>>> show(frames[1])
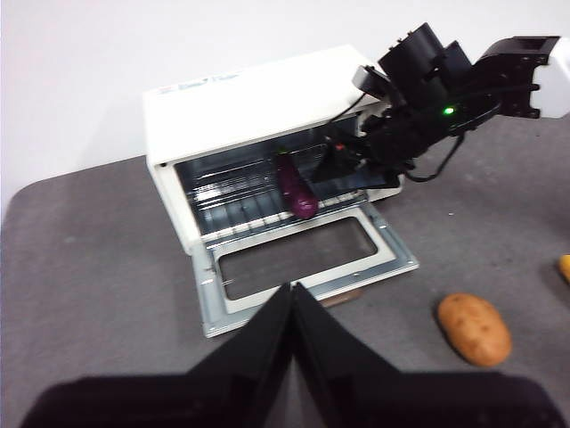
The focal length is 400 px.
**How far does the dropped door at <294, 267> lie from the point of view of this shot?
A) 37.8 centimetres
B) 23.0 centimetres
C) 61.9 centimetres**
C

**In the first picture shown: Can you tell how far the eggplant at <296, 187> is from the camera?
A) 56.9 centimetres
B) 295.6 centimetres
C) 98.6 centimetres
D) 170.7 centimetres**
A

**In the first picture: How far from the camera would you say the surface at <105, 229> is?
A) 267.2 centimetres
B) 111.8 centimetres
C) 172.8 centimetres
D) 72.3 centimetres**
D

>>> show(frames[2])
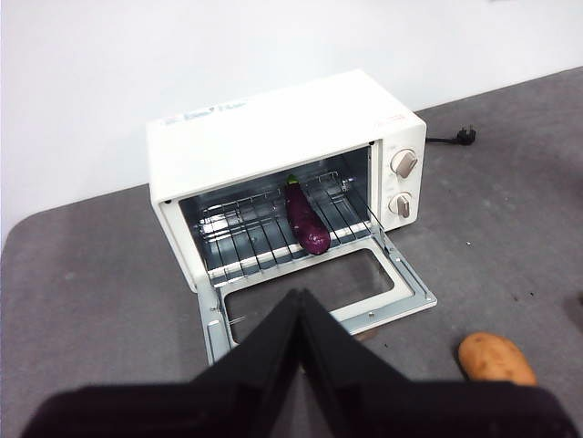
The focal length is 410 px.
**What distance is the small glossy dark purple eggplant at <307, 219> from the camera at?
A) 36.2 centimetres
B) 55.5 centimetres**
B

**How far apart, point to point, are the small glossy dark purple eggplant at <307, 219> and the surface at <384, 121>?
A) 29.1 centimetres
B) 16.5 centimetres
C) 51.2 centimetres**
B

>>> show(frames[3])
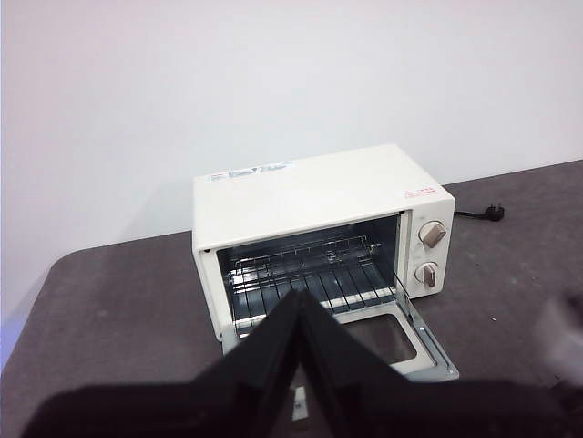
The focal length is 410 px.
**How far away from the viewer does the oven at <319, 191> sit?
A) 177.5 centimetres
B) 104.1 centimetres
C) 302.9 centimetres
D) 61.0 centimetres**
D

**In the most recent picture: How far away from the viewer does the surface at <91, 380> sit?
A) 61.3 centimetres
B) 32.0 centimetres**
A

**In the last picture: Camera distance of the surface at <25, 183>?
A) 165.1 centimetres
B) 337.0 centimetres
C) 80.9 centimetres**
C

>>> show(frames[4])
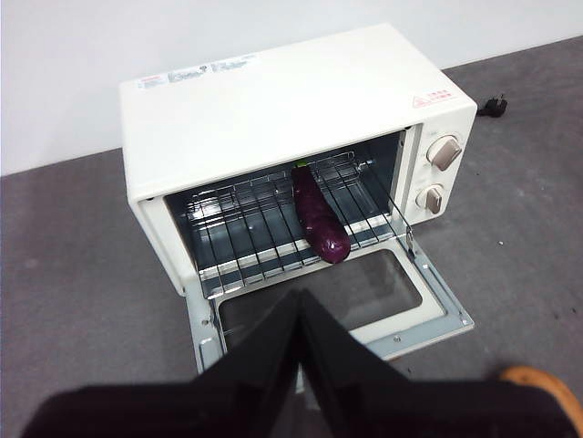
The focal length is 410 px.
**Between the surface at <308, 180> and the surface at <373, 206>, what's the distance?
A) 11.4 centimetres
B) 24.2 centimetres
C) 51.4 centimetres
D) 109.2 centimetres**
A

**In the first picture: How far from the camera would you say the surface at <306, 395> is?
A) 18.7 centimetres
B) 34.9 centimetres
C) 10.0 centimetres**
C

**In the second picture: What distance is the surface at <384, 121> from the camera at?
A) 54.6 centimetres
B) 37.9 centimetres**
A

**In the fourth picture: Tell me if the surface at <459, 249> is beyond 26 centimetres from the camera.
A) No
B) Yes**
B

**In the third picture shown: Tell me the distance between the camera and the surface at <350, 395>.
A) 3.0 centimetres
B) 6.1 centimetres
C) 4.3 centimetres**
B

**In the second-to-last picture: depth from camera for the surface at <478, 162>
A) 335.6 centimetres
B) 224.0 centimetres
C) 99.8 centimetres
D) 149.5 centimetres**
C

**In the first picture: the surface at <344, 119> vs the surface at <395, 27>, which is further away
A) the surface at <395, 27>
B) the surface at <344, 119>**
A

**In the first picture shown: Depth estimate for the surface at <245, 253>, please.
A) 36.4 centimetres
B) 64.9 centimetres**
B

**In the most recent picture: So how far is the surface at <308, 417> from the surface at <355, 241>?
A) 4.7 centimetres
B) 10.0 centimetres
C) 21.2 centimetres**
C

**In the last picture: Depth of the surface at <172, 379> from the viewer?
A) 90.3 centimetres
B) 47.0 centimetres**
B

